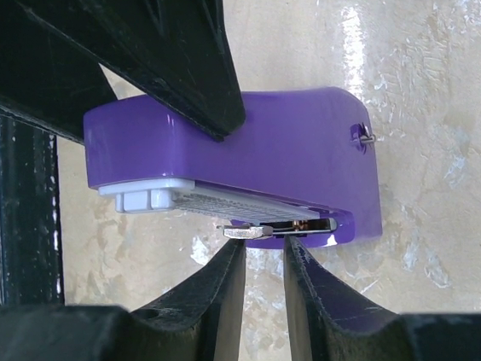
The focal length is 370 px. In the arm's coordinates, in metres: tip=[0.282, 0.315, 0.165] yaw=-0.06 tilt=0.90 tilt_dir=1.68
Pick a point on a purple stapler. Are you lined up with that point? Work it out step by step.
Purple stapler: pixel (284, 178)
Going straight down, the gripper lands at: (301, 244)
Error right in the image ≈ 0.009 m (measured in the arm's xy plane; from this camera angle, the point appears left of the landing spot)
Error up in the image ≈ 0.034 m
Image right, in the arm's axes = (cos(yaw), sin(yaw)) = (cos(-0.06), sin(-0.06)) = (0.998, -0.060)
Image up, in the arm's axes = (-sin(yaw), cos(yaw)) = (0.060, 0.998)
Move = error right · image right + error up · image up = 0.009 · (0.998, -0.060) + 0.034 · (0.060, 0.998) = (0.011, 0.033) m
Goal = tip + move = (0.282, 0.315) + (0.011, 0.033) = (0.293, 0.348) m
Distance to move = √(0.011² + 0.033²) = 0.035 m
Lined up (within 0.02 m)? 0.035 ≥ 0.02, so no
